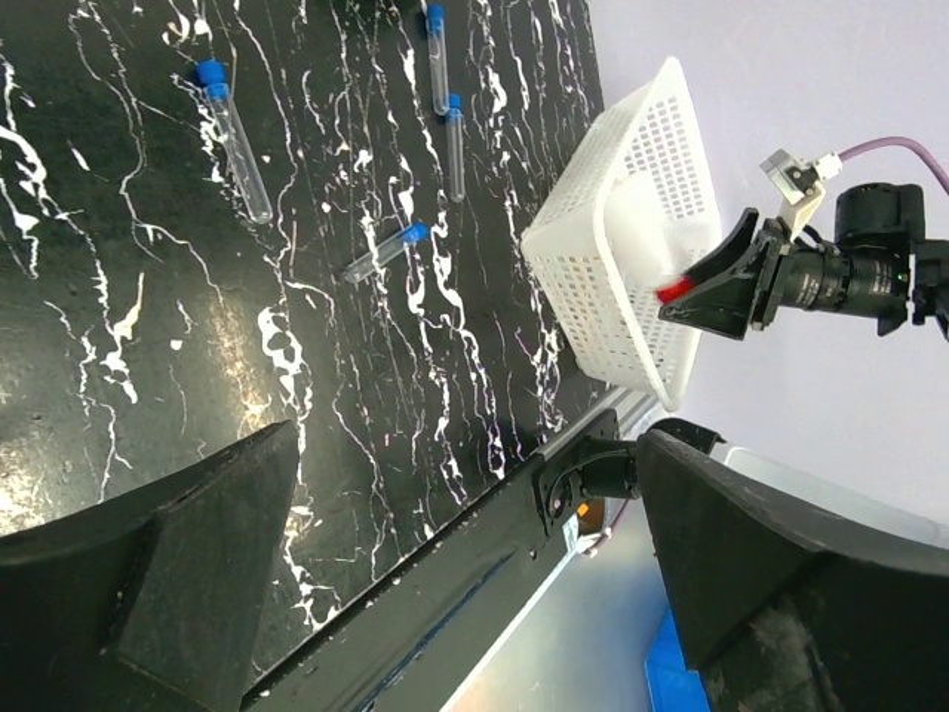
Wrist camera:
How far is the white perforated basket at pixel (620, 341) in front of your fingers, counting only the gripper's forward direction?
302 mm
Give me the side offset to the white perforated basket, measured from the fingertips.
right 141 mm
